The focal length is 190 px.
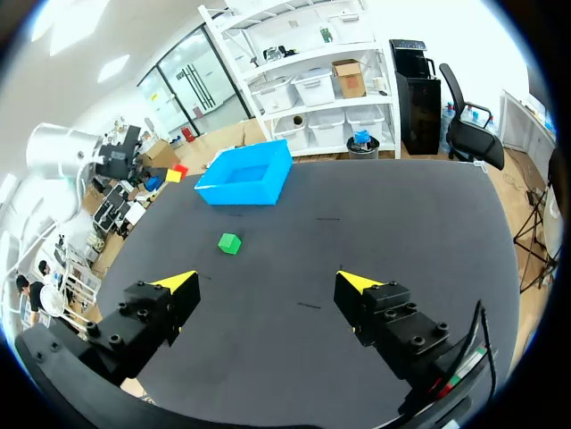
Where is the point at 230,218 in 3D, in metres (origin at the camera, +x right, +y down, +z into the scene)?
(-0.107, 0.024, 0.446)

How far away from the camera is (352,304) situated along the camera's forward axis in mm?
82

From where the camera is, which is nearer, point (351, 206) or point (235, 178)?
point (351, 206)

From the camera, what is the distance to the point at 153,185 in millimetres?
2836

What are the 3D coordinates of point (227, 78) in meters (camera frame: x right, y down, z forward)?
(-0.874, -2.420, 2.817)

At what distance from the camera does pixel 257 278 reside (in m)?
0.311

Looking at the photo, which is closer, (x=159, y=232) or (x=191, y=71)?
(x=159, y=232)

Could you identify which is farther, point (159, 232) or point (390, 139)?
point (390, 139)

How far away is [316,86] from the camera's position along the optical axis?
1071 mm

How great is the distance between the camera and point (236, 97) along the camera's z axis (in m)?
3.130

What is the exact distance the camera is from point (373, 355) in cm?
16.0

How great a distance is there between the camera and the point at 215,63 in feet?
8.554

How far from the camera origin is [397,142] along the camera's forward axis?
1.186 metres

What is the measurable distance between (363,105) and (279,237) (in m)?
1.531

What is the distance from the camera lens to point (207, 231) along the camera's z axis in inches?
17.65

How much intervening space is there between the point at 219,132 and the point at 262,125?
2.402m

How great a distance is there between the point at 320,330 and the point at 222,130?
397.3 centimetres

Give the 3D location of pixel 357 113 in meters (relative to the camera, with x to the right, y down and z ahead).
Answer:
(0.691, -0.804, 1.334)

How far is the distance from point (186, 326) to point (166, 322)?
12.13 inches

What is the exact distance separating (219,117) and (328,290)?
4.085 m

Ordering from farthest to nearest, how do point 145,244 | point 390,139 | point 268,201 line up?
point 390,139 → point 145,244 → point 268,201

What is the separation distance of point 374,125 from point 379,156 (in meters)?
0.295

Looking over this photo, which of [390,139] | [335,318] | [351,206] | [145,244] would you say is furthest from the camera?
[390,139]
